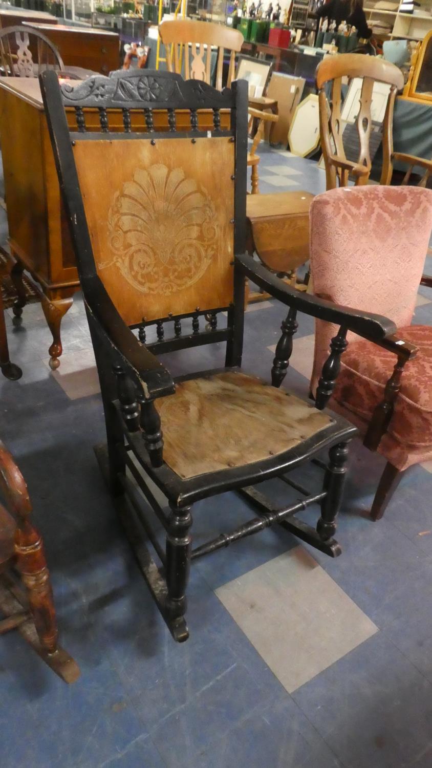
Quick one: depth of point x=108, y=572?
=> 150.7 centimetres or so.
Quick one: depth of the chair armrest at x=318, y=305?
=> 139.6 centimetres or so.
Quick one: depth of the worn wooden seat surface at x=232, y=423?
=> 137.9 centimetres or so.
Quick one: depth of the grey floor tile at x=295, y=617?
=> 146.3 centimetres or so.
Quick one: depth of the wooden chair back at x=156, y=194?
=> 141.2 centimetres or so.
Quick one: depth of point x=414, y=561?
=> 162.2 centimetres or so.
